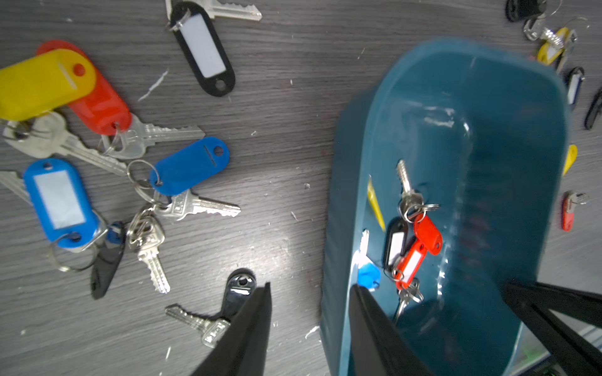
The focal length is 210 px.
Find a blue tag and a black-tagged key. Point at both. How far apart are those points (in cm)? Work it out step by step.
Blue tag: pixel (195, 163), depth ≈ 13.4 cm
Black-tagged key: pixel (191, 25), depth ≈ 12.2 cm
Gap across the image ≈ 7.4 cm
Depth gap = 13.4 - 12.2 = 1.2 cm
Distance = √(gap across the image² + depth gap²) = √(7.4² + 1.2²) = 7.5 cm
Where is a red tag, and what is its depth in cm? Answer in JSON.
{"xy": [103, 111], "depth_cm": 11.4}
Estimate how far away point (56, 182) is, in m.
0.115
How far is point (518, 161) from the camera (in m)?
0.163
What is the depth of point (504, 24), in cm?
19.6
